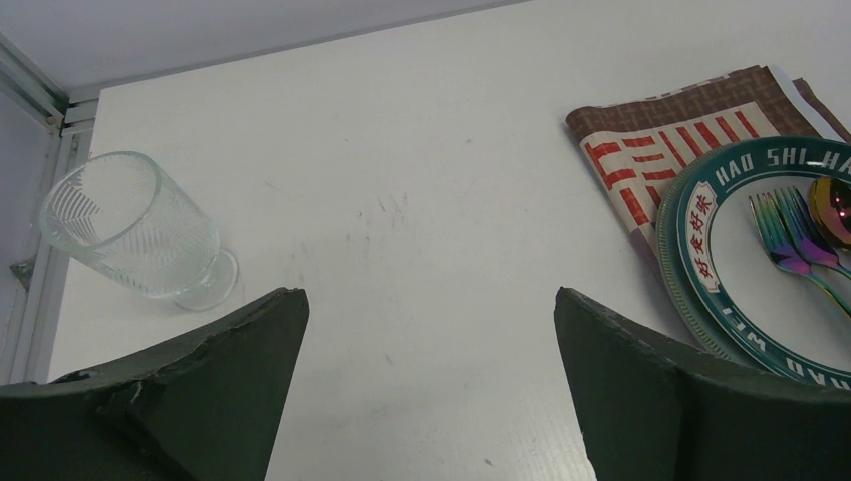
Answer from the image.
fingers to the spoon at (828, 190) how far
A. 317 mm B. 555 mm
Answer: A
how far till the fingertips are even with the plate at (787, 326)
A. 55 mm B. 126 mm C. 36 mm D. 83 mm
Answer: A
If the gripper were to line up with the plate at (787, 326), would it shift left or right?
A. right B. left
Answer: A
